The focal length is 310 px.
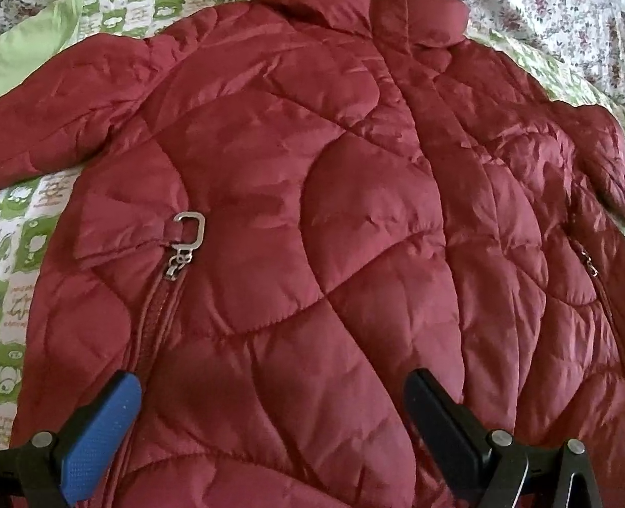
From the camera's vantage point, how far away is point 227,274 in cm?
14.8

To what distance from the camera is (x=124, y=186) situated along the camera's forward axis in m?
0.161

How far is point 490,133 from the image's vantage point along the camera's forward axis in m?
0.216

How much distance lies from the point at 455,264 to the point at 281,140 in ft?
0.417

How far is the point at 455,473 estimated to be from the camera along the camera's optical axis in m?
0.064

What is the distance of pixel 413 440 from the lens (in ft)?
0.433

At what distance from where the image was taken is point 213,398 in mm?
123

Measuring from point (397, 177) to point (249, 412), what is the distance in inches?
6.07

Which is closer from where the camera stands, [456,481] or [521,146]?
[456,481]

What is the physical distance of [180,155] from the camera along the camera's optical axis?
17.4cm

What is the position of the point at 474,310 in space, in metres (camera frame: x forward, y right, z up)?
(0.164, 0.096, -0.031)

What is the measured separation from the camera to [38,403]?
9.6cm

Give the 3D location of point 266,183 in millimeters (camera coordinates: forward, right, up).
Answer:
(169, -25, 39)

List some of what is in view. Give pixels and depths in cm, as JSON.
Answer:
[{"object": "red jacket", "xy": [287, 253], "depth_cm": 15.5}]

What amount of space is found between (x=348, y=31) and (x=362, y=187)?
0.228 metres

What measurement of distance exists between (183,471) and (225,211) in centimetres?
13.3

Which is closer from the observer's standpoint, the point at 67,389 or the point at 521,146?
the point at 67,389

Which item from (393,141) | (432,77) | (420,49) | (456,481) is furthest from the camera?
(420,49)
